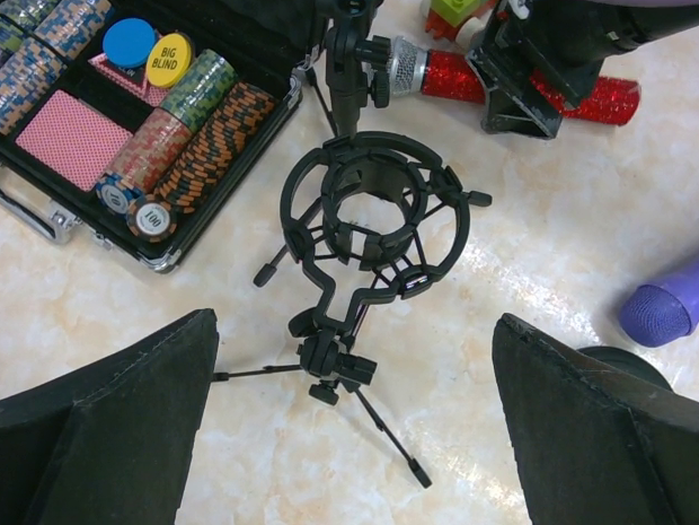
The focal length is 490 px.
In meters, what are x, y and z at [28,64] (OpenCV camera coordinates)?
(-0.286, -0.176, 0.429)

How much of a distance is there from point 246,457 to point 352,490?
89 mm

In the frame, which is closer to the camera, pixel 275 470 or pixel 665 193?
pixel 275 470

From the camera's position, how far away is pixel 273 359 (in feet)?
1.342

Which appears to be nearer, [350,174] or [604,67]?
[350,174]

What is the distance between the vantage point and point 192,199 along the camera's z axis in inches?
16.02

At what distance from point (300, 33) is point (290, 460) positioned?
35.4cm

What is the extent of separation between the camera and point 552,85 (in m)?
0.356

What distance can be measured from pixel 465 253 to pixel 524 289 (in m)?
0.059

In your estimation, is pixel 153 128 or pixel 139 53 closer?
pixel 153 128

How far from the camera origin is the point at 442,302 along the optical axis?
1.360 ft

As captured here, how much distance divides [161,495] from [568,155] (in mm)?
435

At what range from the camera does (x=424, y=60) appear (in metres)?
0.417

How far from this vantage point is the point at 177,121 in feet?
1.351

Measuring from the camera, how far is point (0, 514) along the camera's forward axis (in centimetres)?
6.2

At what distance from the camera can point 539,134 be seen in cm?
39.8

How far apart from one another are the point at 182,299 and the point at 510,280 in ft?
0.930

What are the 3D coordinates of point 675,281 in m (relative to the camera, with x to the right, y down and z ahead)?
(0.251, 0.015, 0.372)

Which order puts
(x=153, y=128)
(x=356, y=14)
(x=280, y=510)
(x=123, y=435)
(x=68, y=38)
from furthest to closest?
(x=68, y=38)
(x=153, y=128)
(x=280, y=510)
(x=356, y=14)
(x=123, y=435)

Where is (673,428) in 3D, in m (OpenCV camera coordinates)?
(0.044, 0.023, 0.066)

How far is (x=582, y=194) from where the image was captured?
1.414ft

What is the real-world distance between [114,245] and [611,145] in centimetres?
44.3

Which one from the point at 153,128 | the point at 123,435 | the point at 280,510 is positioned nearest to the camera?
the point at 123,435
